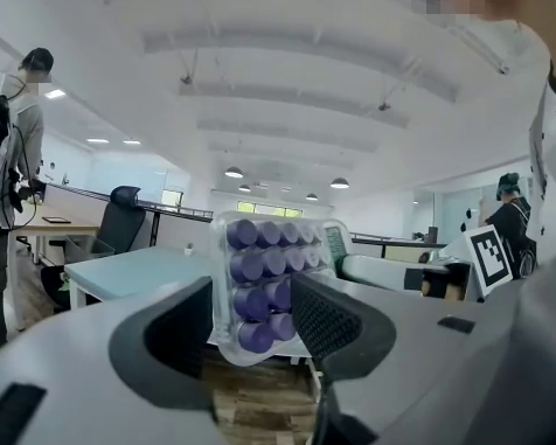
- How far does the spot at pixel (161, 146) lie from the point of view of this shot (m)? Reply in plain English.
- Looking through the camera, the spot at pixel (161, 146) is about 3.01 metres away.
- How far away does the spot at pixel (408, 206) sit from the point where this was shot (m)? Reply in plain English.
- Measured from the camera, the spot at pixel (408, 206) is 3.93 metres away.
- Do you think the spot at pixel (122, 206) or the spot at pixel (245, 137) is closer to the camera? Reply in plain English.
- Looking at the spot at pixel (122, 206) and the spot at pixel (245, 137), what sits nearer the lens is the spot at pixel (122, 206).
- Give the depth of the spot at pixel (315, 146) relative to the camera. Measure in m. Reply in plain English.
- In camera coordinates, the spot at pixel (315, 146) has a depth of 4.81 metres.
- Camera-to-spot at pixel (201, 94) range (m)? Reply in plain English.
- In this image, the depth of the spot at pixel (201, 94) is roughly 2.87 metres.
